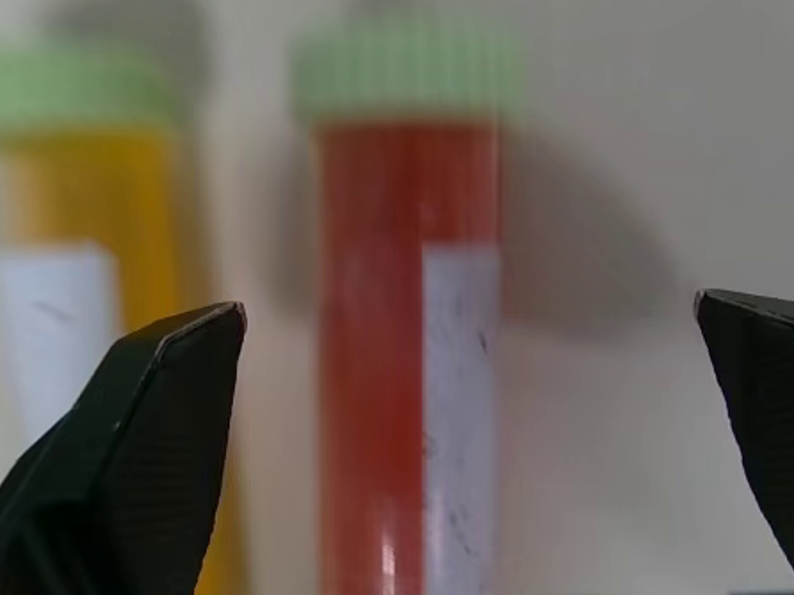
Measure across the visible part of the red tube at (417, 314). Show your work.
Physical size ≈ 2.6 cm
Edges: (321, 314), (497, 314)
Apparent size = 497 - 321 = 176 px
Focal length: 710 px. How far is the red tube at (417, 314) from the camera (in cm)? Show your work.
Depth = focal length × physical size / apparent size = 710 × 2.6 / 176 = 10.5 cm
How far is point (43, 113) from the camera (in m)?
0.100
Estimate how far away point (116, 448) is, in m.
0.065
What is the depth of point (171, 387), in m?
0.076
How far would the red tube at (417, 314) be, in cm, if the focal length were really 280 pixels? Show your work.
Depth = focal length × physical size / apparent size = 280 × 2.6 / 176 = 4.1 cm
